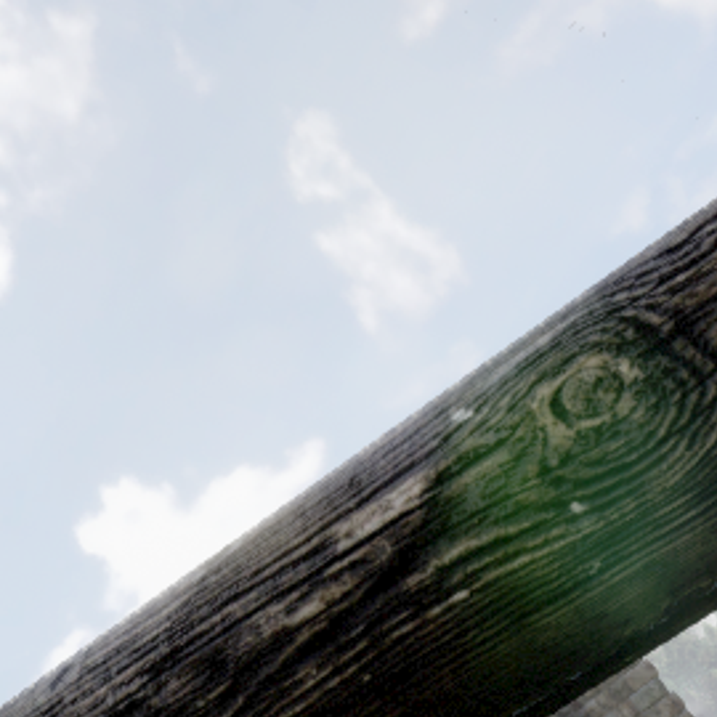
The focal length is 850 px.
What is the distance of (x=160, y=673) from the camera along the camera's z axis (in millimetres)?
1224

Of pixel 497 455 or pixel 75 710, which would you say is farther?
pixel 75 710

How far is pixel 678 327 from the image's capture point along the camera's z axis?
1092 mm

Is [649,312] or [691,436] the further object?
[649,312]

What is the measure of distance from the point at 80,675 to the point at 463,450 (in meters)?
0.70

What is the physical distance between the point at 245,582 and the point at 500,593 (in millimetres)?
369

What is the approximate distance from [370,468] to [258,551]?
0.21m

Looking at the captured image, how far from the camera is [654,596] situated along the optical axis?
109cm

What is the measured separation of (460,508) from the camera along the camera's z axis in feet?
3.70

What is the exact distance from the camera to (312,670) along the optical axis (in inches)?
44.8

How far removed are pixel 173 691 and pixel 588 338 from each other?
2.46 feet

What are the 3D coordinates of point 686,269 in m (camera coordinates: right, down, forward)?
(0.42, -0.12, 1.13)

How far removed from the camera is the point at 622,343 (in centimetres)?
111

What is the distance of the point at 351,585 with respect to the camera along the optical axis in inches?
45.4

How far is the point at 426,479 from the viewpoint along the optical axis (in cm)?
116

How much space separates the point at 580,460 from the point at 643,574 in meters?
0.15

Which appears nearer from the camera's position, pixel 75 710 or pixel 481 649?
pixel 481 649

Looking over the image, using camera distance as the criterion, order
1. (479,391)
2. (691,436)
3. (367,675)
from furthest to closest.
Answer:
(479,391), (367,675), (691,436)

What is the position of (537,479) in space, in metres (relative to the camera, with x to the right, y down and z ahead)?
(0.22, 0.15, 1.10)

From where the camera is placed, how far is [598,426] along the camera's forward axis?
109 cm

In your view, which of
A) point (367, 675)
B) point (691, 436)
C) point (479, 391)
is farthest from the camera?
point (479, 391)

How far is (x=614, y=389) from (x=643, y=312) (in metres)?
0.11

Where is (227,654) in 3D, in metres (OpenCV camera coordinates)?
(-0.19, 0.41, 1.19)
